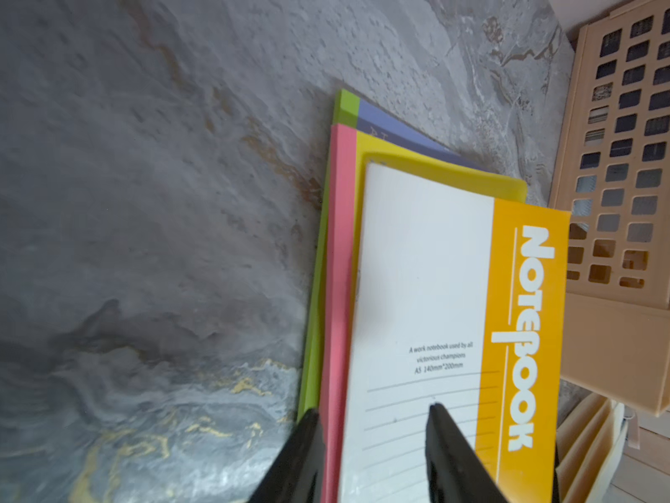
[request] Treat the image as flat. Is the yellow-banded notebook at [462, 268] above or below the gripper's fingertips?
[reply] above
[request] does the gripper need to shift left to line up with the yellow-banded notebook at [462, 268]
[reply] no
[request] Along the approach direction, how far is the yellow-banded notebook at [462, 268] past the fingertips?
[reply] approximately 0.063 m
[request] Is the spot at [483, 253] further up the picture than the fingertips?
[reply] yes
